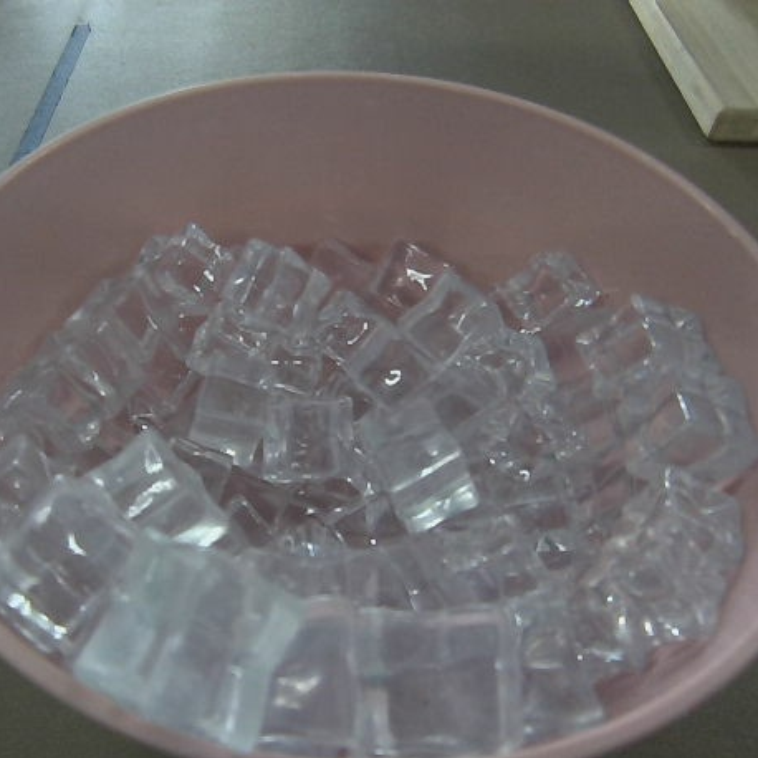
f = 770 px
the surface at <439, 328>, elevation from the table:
2 inches
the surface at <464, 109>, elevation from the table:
4 inches
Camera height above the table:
8 inches
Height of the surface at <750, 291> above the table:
4 inches
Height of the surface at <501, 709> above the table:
3 inches
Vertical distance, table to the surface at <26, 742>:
0 inches
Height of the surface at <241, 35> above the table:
0 inches
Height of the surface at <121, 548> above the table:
3 inches
